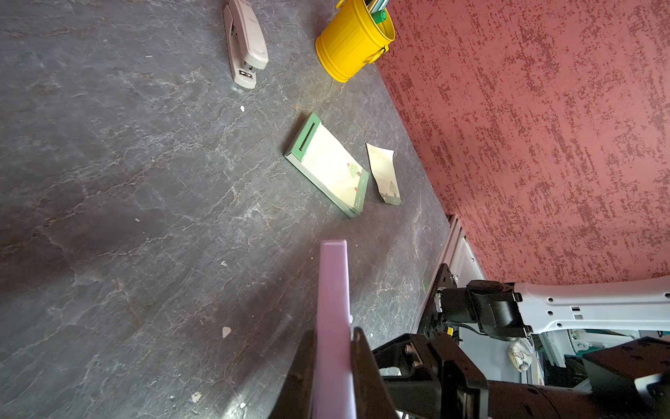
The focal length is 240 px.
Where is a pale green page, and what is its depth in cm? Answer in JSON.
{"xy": [331, 164], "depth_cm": 36.9}
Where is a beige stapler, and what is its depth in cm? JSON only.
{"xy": [247, 50], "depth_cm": 27.5}
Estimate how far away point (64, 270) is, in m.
0.165
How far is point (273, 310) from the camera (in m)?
0.261
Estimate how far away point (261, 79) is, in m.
0.337
